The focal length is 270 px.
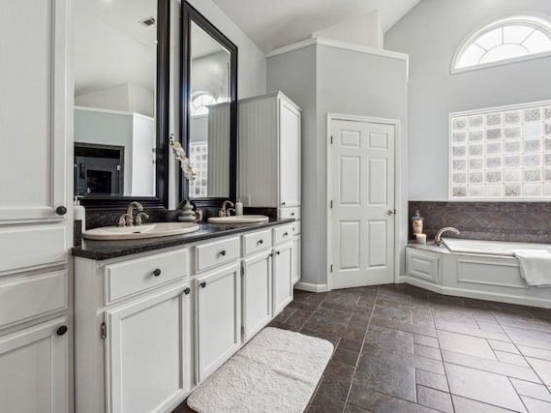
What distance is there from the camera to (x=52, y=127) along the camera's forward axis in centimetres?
102

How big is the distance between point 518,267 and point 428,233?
4.36 ft

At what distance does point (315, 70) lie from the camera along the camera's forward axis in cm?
329

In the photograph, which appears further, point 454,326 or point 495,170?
point 495,170

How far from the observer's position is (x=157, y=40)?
1986 mm

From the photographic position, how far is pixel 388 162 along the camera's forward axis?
3.56 meters

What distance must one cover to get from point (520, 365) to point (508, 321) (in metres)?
0.84

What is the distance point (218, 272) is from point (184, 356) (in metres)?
0.47

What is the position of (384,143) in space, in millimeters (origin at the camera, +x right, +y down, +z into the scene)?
(1385, -802, 3551)

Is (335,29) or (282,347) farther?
(335,29)

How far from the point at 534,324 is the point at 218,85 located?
361 cm

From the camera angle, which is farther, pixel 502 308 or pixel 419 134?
pixel 419 134

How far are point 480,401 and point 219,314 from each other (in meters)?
1.51

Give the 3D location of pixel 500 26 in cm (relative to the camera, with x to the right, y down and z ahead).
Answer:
(330, -266, 418)

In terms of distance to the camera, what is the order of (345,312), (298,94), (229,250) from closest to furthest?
(229,250) → (345,312) → (298,94)

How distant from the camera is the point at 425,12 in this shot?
4421 mm

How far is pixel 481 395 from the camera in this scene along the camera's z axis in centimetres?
159

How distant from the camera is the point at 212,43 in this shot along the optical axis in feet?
8.50

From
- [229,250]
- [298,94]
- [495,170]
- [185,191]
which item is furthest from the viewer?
[495,170]

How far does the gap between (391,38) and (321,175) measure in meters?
3.06

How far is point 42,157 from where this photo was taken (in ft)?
3.26

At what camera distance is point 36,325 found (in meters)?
0.97

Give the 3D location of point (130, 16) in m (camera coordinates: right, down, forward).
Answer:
(-0.98, -1.27, 1.80)
